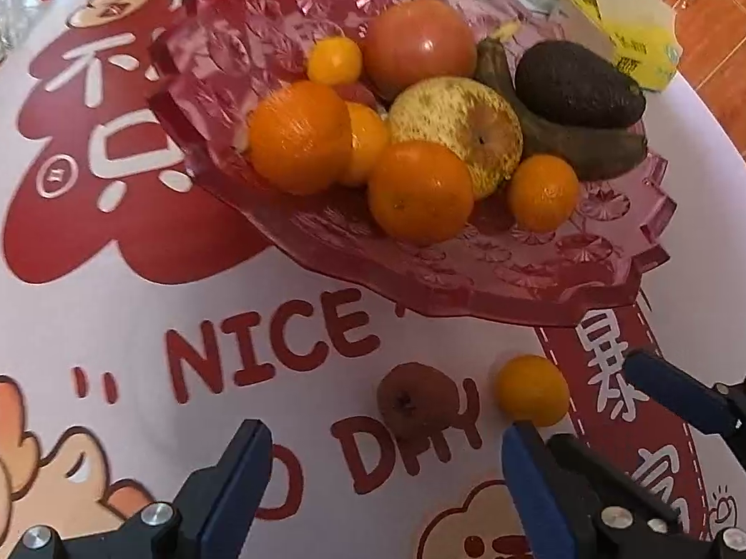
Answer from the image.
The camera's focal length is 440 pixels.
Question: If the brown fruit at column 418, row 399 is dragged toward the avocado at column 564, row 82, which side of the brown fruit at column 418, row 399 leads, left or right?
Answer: right

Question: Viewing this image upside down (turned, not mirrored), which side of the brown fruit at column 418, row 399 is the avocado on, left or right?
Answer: left

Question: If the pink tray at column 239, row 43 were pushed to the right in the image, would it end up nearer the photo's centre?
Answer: yes

